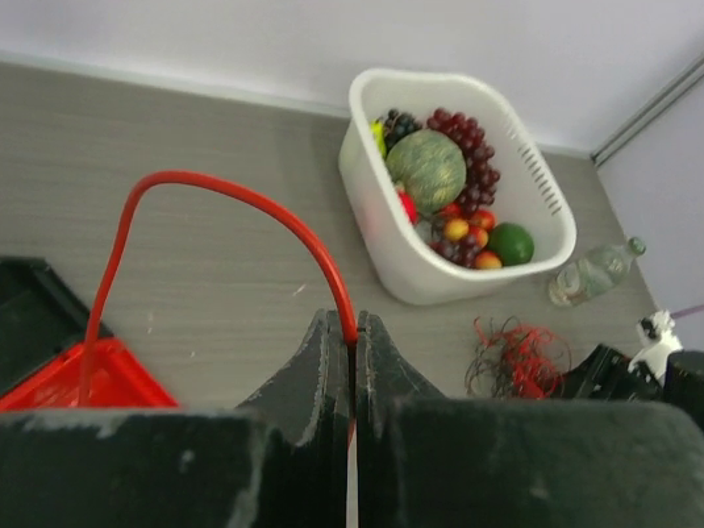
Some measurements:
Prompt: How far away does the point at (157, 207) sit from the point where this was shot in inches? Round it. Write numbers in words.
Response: Twenty-six inches.

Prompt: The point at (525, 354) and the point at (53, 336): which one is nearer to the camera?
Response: The point at (53, 336).

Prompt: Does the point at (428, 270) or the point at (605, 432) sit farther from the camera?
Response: The point at (428, 270).

